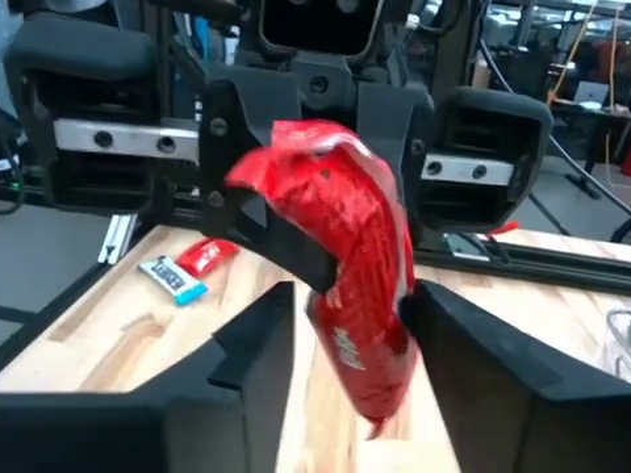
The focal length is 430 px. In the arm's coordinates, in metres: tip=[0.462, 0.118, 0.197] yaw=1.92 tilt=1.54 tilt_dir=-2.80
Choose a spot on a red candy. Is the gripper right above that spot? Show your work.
Red candy: pixel (349, 229)
Where the gripper would land: below the picture
Offset right in the picture ≈ -0.010 m
Offset up in the picture ≈ -0.018 m, ignoring height (the point only appears above the landing spot because of the viewpoint)
Picture right, in the arm's axes = (cos(yaw), sin(yaw)) = (cos(1.92), sin(1.92)) = (-0.342, 0.940)
Picture up, in the arm's axes = (-sin(yaw), cos(yaw)) = (-0.940, -0.342)
Move = offset right × picture right + offset up × picture up = -0.010 × (-0.342, 0.940) + (-0.018) × (-0.940, -0.342) = (0.020, -0.003) m
Target = tip + move = (0.462, 0.118) + (0.020, -0.003) = (0.482, 0.115) m
Length of the move = √(0.020² + (-0.003)²) = 0.02022 m
Lined up (within 0.02 m)? 0.02022 ≥ 0.02, so no
